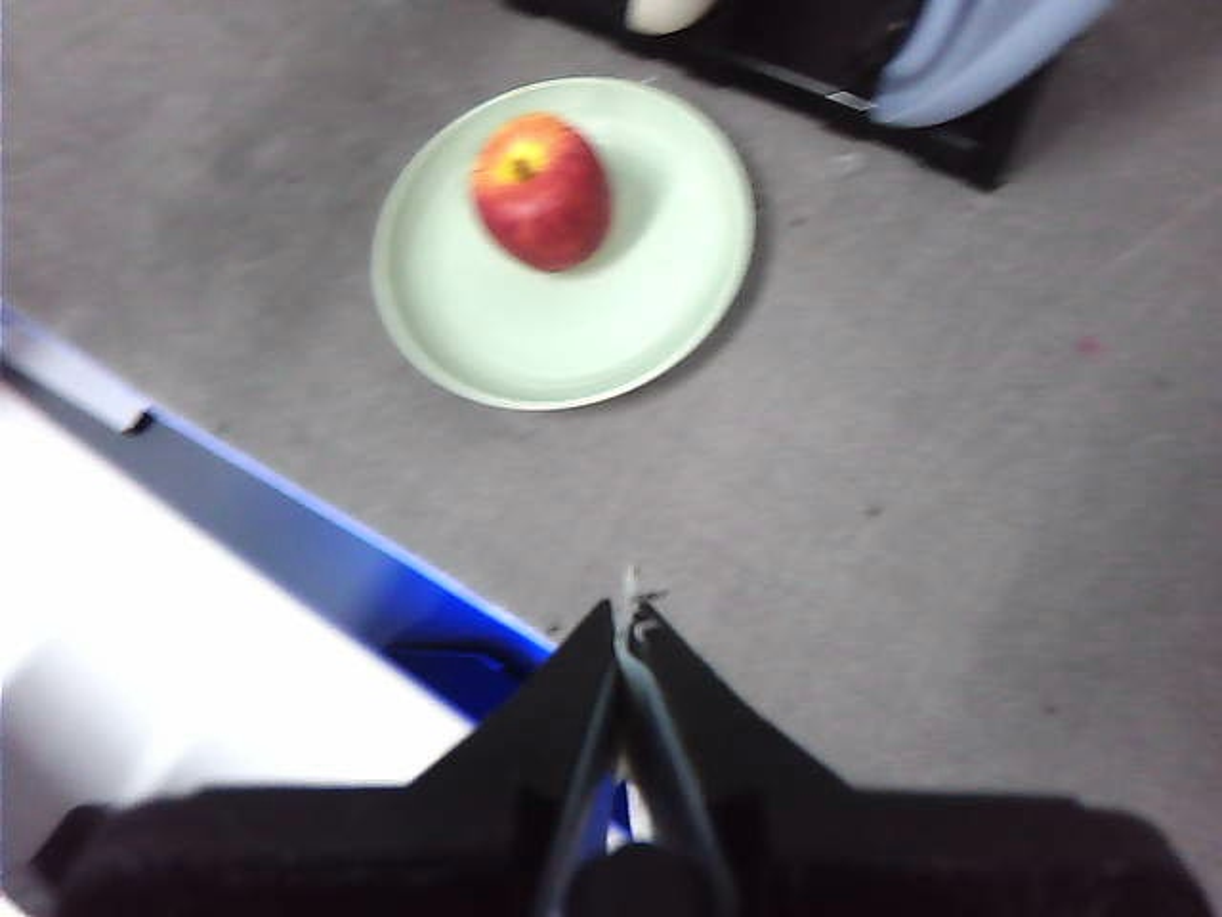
width across the plate at (650,287) = 20.7 cm
the plate at (650,287) depth from viewpoint = 46.0 cm
